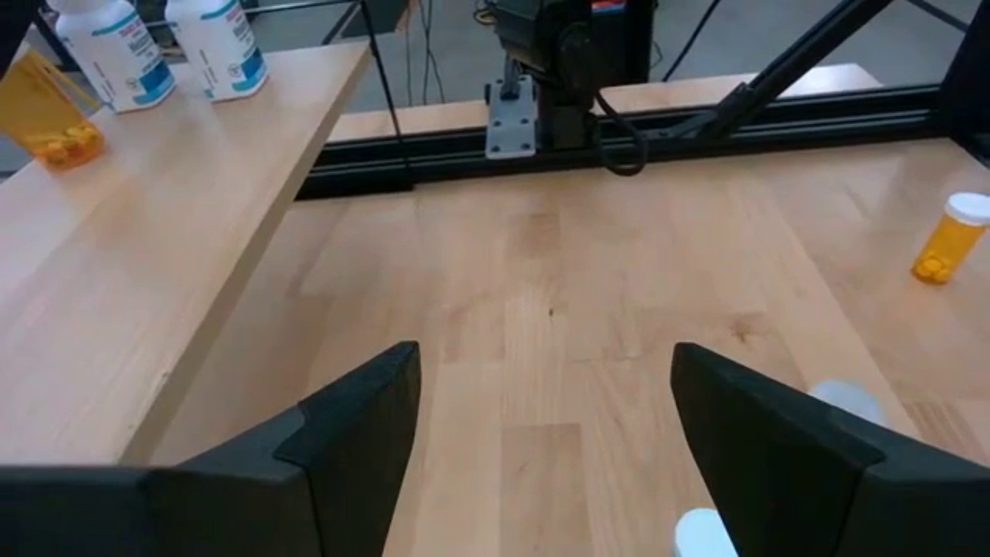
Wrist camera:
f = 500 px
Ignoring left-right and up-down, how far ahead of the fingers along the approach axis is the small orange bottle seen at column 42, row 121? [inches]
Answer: ~8.2 inches
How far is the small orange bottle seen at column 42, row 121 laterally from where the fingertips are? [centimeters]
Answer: 27.8 centimeters left
